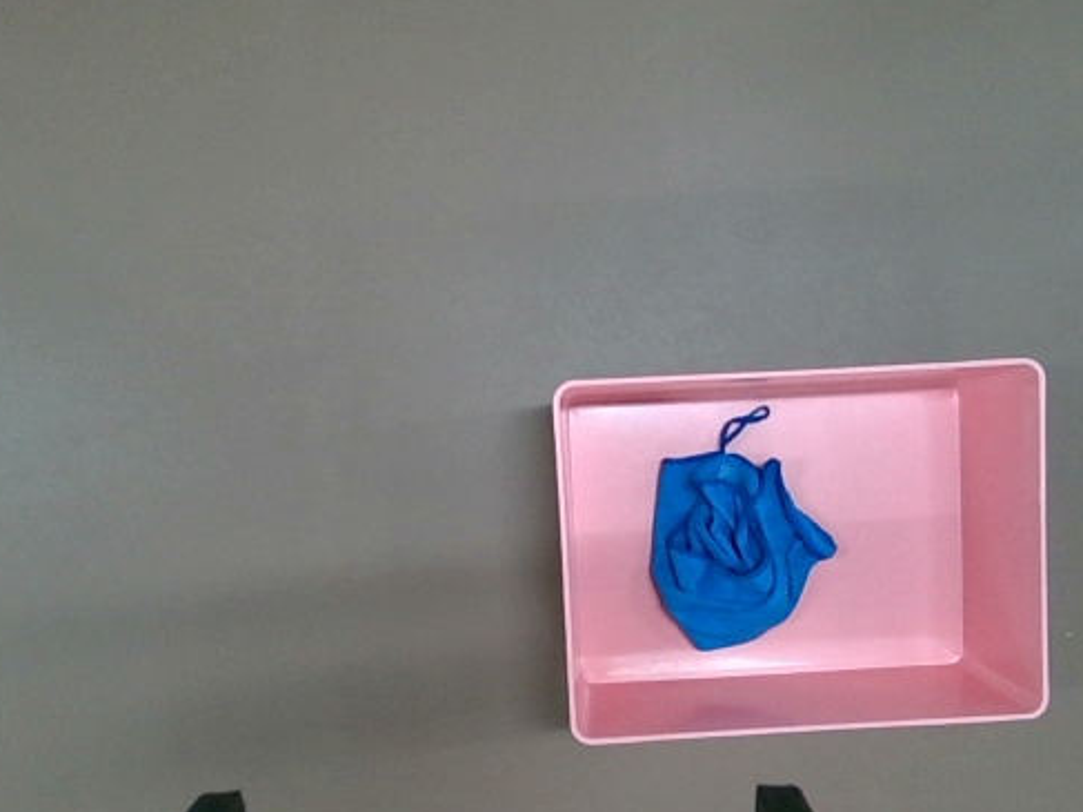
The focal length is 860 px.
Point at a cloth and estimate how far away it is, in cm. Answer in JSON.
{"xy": [734, 548], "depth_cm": 62.5}
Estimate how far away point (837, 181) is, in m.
0.641
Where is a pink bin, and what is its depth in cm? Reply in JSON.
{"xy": [999, 535], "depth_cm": 61.1}
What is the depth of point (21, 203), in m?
0.641
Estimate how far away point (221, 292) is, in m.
0.647
